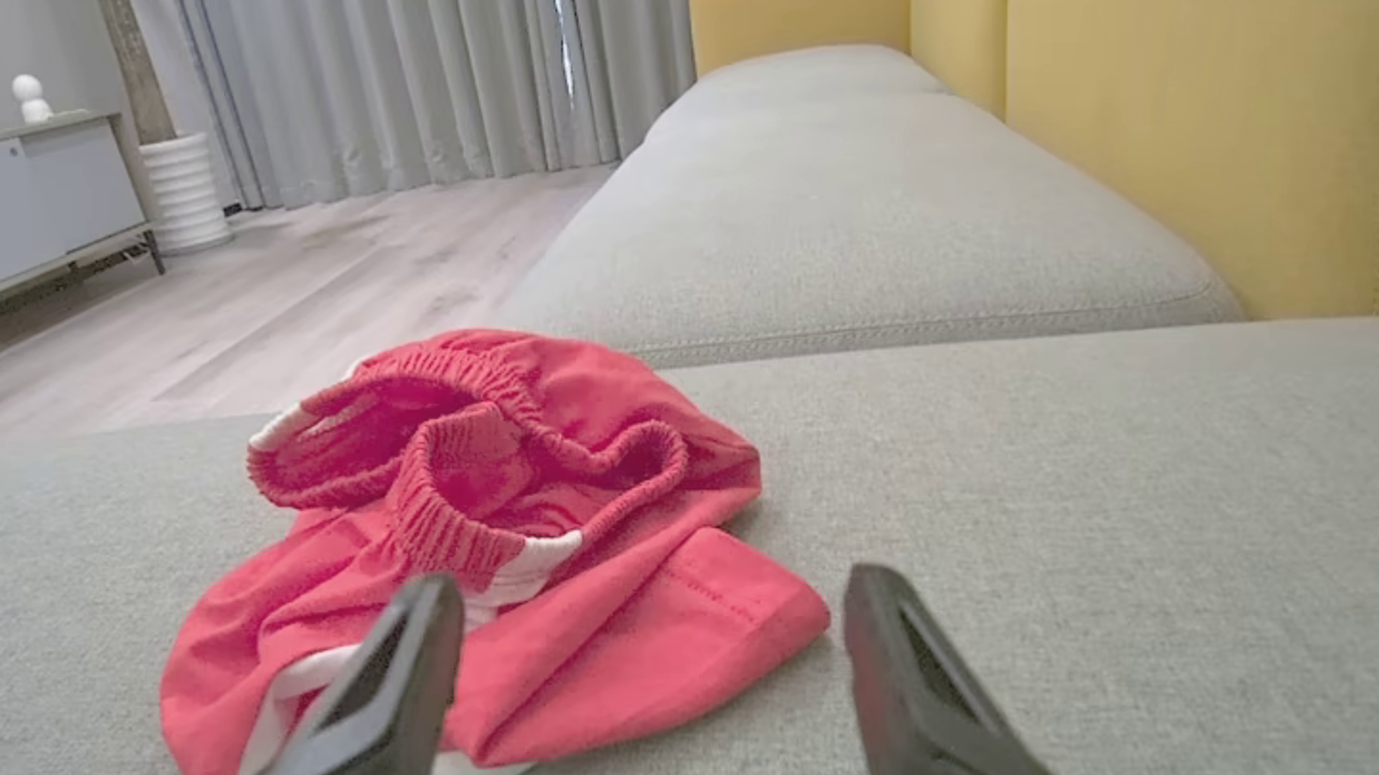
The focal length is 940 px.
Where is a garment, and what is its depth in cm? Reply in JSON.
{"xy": [506, 464], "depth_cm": 27.8}
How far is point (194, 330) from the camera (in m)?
2.313
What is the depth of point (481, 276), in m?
2.343
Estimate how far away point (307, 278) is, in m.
2.634
